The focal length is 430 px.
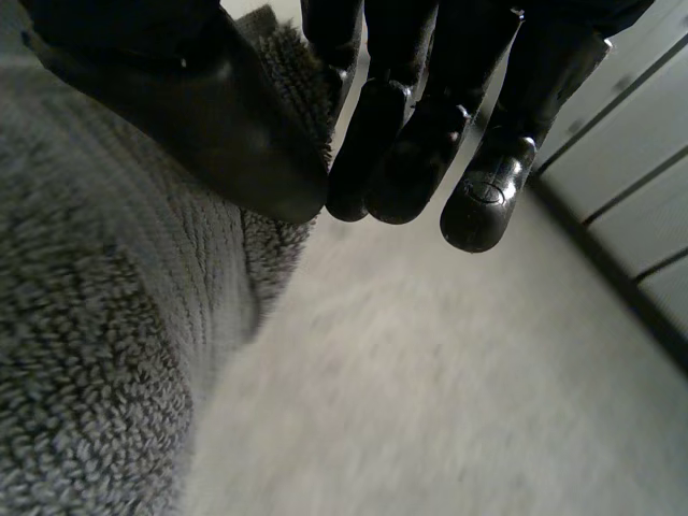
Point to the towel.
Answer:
(97,323)

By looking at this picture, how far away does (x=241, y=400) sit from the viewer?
0.578 meters

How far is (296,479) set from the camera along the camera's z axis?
0.554 metres

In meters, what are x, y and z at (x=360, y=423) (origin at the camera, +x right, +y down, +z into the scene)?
(0.032, 0.261, 0.653)

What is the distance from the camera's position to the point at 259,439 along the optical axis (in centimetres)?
56.0

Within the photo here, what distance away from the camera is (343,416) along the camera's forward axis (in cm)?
64.4

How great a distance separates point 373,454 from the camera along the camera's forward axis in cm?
63.3

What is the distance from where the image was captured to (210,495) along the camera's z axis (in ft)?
1.628

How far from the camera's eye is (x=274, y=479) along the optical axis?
54.1 centimetres

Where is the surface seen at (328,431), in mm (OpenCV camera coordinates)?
(-17, 259, 617)

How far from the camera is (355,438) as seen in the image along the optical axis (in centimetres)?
63.3
